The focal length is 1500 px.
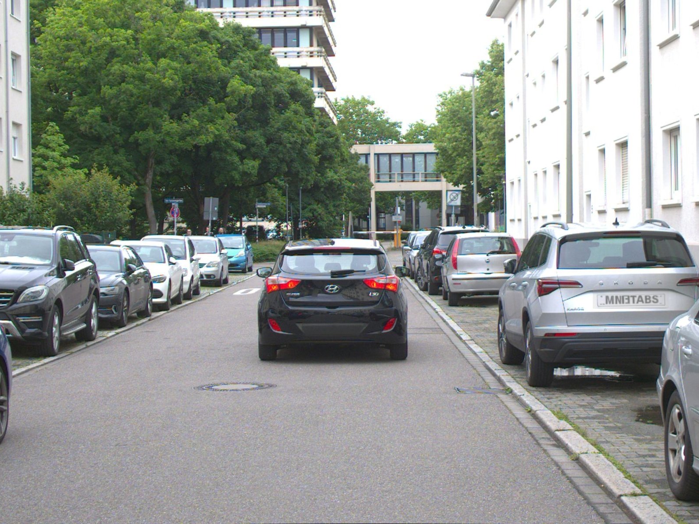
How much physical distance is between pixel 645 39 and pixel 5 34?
30326mm

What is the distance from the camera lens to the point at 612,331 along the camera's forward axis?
45.8ft

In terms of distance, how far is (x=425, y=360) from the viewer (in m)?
17.8

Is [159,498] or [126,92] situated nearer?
[159,498]

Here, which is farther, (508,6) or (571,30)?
(508,6)

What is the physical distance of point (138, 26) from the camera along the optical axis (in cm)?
7773

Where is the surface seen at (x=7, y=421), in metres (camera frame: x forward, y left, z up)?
(11.17, 2.55, -1.18)

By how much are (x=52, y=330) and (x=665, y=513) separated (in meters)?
12.9

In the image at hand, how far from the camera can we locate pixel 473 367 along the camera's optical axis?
17.0 metres

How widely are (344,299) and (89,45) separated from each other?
5927 centimetres

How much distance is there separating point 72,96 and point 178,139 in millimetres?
6267

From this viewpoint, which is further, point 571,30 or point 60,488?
point 571,30

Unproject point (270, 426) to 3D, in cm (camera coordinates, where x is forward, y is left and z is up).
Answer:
(1187, 63, -129)

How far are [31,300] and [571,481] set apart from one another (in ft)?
39.1

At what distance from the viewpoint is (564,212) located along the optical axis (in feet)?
146

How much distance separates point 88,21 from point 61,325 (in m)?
57.1

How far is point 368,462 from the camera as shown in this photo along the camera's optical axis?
394 inches

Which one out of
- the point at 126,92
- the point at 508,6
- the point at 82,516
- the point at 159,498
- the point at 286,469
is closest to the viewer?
the point at 82,516

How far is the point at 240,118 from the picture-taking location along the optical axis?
76.9 meters

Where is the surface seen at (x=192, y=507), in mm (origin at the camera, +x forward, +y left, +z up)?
(8418, 885, -1371)

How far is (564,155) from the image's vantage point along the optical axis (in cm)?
4459

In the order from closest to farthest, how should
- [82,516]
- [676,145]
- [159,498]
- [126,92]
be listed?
[82,516]
[159,498]
[676,145]
[126,92]

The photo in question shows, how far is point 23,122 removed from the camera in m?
57.8
